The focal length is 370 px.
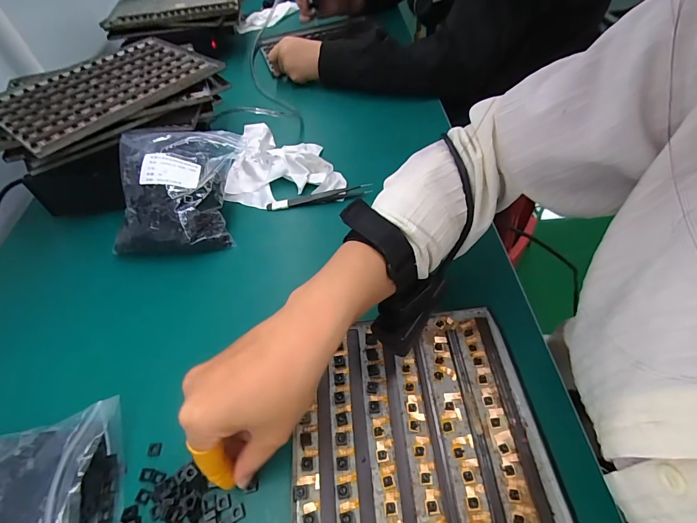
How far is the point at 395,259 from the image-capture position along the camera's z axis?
0.823ft

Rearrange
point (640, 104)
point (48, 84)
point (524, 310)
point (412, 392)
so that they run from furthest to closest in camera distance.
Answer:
point (48, 84), point (524, 310), point (412, 392), point (640, 104)

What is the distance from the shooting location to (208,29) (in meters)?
0.698

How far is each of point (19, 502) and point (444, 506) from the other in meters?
0.299

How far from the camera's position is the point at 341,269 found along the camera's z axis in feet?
0.803

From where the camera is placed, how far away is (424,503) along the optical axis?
0.819ft

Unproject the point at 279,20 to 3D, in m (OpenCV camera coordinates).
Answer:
(-0.161, -0.563, 0.858)

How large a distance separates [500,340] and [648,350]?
14.0cm

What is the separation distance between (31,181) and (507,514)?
579 millimetres

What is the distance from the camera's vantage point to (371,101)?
611 mm

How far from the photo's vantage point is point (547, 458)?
0.258 meters

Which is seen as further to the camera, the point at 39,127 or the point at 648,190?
the point at 39,127

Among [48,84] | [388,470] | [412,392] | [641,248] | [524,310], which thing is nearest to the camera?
[641,248]

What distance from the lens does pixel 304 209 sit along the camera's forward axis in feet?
1.472

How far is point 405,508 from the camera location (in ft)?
0.818

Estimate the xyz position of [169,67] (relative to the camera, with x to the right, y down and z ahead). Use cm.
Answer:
(-24.4, -26.5, 50.1)

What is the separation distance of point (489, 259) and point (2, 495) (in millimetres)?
423

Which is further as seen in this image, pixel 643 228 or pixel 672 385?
pixel 643 228

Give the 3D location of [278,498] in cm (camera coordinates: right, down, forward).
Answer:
(-5.0, 16.9, 26.1)

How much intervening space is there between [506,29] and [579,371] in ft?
1.750

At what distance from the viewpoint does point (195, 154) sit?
43.2cm

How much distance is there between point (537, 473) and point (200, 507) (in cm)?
23.7

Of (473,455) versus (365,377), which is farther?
(365,377)
